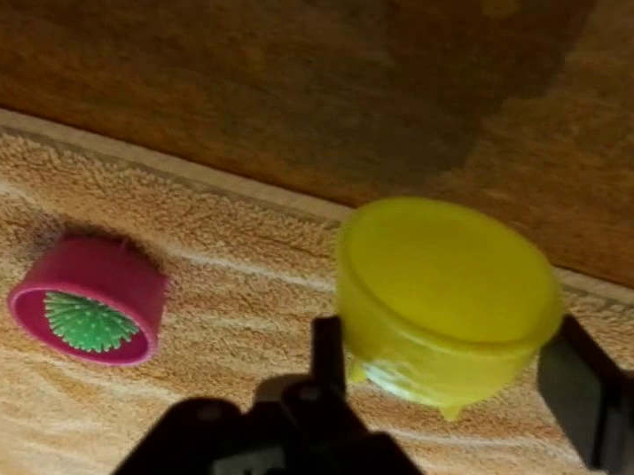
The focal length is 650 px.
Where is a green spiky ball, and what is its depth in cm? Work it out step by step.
Position in the image: (89, 323)
Endpoints: (45, 311), (131, 340)
Span in the image = √((131 - 45)² + (340 - 311)²) = 91 px
Physical span ≈ 3.6 cm
Distance from the camera = focal length · physical span / span in the image = 650 · 3.6 / 91 = 25.7 cm
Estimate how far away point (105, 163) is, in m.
0.234
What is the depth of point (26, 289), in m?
0.251
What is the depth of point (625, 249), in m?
0.227
